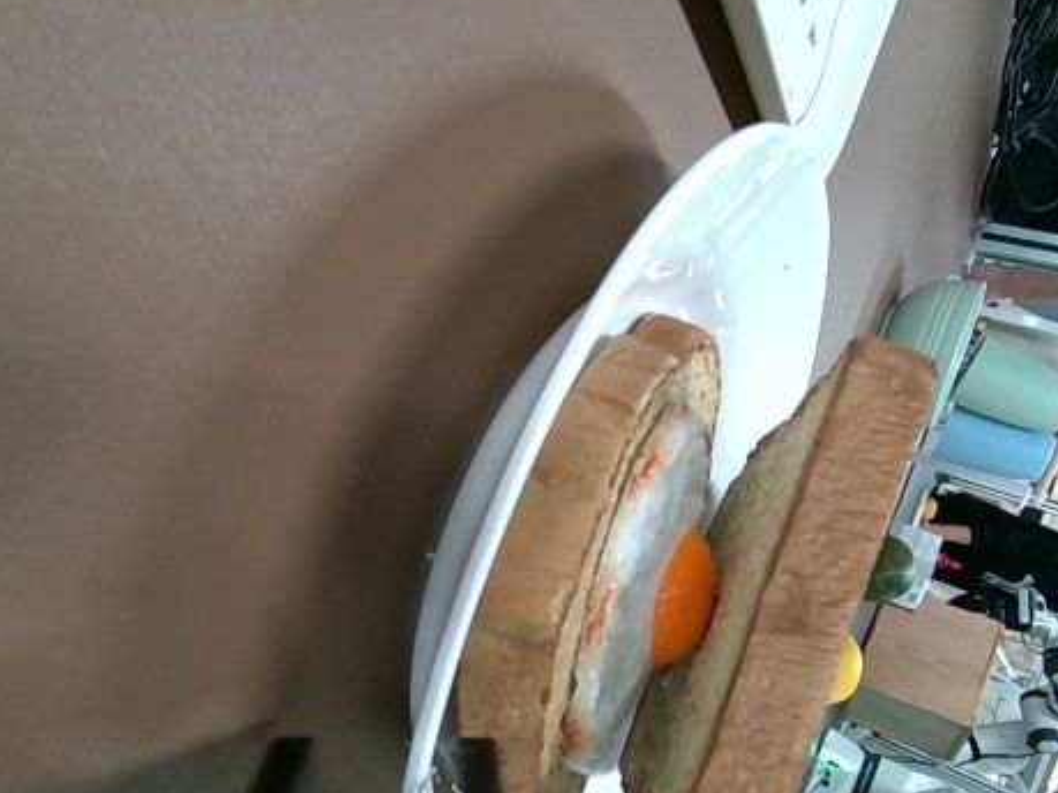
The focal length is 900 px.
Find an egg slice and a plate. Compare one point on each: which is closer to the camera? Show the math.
Egg slice: pixel (655, 535), depth ≈ 19.0 cm
Plate: pixel (727, 257), depth ≈ 23.0 cm
Compare the depths: 19.0 < 23.0
Answer: egg slice
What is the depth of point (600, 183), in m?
0.200
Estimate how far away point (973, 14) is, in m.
0.576
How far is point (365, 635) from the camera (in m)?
0.175
